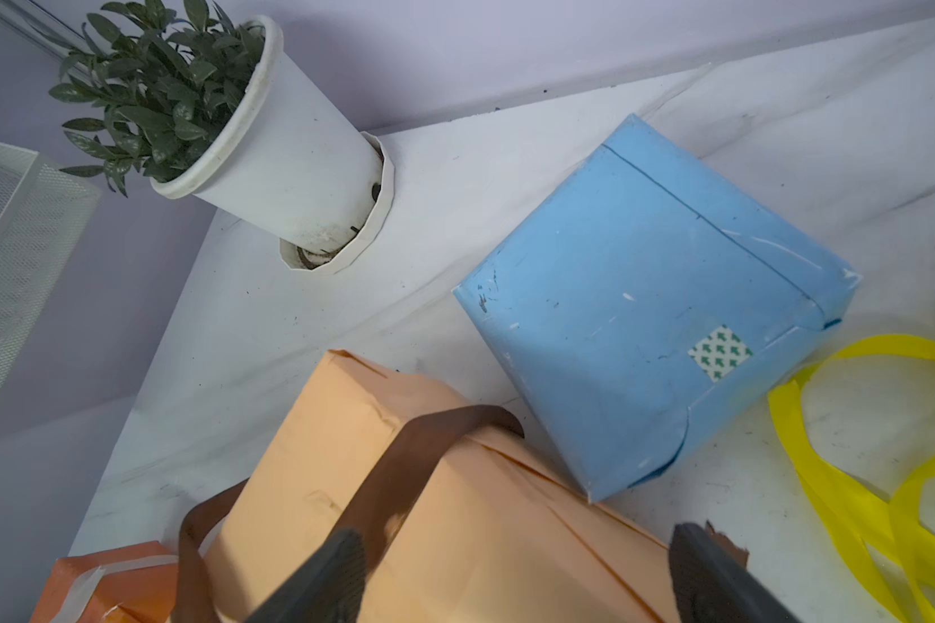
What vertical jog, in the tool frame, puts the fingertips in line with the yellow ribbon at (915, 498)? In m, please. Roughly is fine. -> down: 0.05 meters
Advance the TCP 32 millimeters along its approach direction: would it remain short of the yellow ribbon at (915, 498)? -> yes
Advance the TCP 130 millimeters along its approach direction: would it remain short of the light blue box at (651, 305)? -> no
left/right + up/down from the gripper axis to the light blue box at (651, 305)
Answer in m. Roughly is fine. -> right: 0.06 meters, then up: 0.02 meters
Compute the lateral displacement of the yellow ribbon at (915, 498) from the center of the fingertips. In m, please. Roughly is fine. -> right: 0.18 meters
